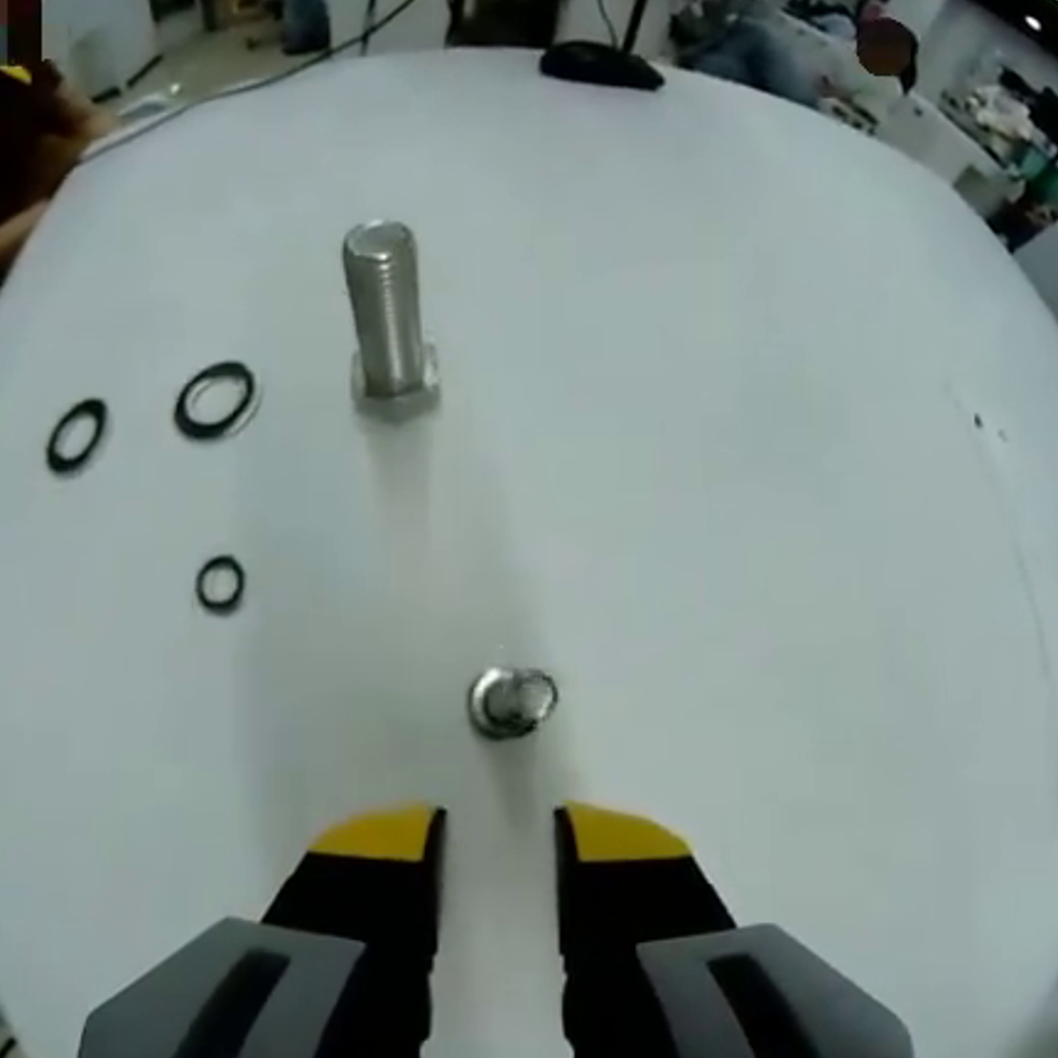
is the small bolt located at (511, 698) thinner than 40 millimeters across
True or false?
true

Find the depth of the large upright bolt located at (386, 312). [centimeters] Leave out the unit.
12.5

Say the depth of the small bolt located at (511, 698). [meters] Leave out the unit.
0.144

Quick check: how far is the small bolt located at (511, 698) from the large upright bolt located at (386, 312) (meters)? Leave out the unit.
0.112

